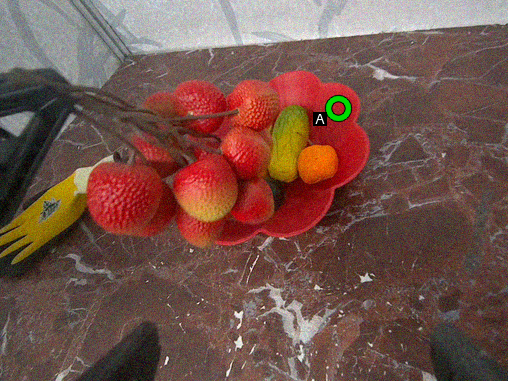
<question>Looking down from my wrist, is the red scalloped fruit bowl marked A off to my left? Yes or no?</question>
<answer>no</answer>
